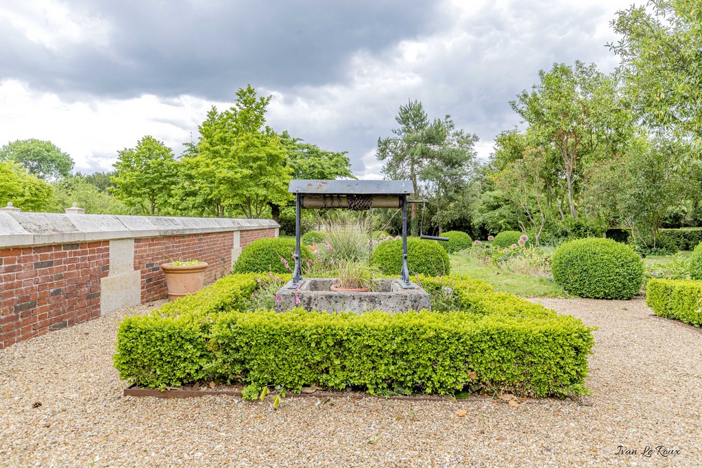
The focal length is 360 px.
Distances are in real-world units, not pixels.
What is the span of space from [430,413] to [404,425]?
0.78ft

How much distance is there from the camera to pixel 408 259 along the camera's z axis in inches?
230

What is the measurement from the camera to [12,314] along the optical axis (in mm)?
3219

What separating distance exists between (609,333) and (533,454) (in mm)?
3242

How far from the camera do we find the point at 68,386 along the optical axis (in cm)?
267

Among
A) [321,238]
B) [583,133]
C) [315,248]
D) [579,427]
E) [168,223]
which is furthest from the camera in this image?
[583,133]

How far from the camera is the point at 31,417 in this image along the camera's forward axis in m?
2.26

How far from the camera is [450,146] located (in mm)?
22391

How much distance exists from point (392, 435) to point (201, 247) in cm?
588

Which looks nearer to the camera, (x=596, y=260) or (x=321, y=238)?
(x=596, y=260)

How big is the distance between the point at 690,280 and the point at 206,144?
48.9 feet

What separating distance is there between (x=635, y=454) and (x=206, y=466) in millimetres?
2300

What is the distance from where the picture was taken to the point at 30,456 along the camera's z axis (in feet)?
6.17

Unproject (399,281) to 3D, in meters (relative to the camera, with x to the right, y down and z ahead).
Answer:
(0.56, 0.56, 4.23)

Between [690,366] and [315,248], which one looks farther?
[315,248]

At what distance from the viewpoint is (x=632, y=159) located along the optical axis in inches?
459

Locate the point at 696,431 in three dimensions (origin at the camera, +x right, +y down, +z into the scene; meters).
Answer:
(2.18, 1.25, 2.29)

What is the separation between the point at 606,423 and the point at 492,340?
82 centimetres

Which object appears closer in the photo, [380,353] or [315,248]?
[380,353]

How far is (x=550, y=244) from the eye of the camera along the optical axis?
1455 centimetres

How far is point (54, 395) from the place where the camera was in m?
2.53

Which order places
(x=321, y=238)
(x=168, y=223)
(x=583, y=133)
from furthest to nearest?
(x=583, y=133) > (x=321, y=238) > (x=168, y=223)

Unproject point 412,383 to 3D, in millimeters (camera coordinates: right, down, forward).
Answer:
(437, 1065, 2586)
